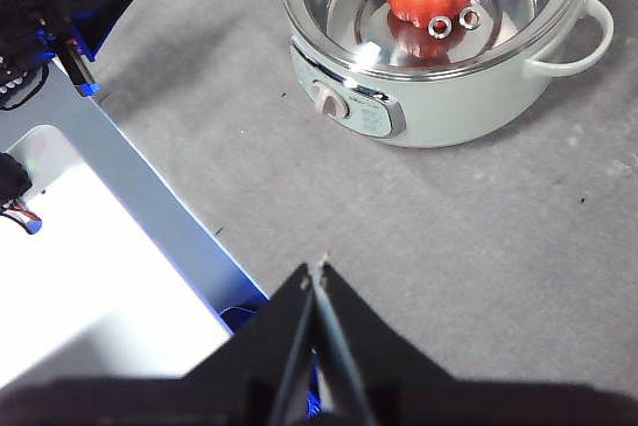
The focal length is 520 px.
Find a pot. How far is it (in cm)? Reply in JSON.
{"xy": [443, 95], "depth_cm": 39.2}
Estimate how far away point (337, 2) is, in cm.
52.4
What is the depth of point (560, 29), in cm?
38.3
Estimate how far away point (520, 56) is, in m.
0.374
